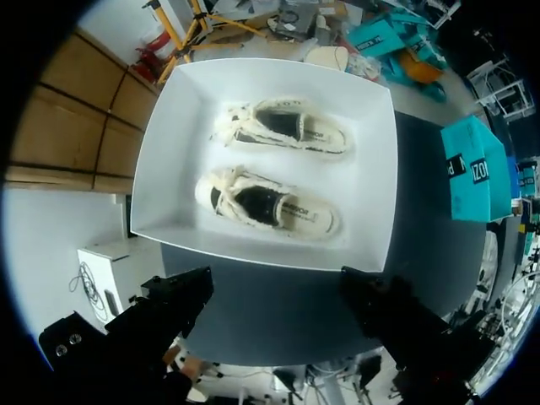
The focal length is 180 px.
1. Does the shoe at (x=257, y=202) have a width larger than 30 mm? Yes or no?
yes
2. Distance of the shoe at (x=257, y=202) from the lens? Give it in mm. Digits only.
276
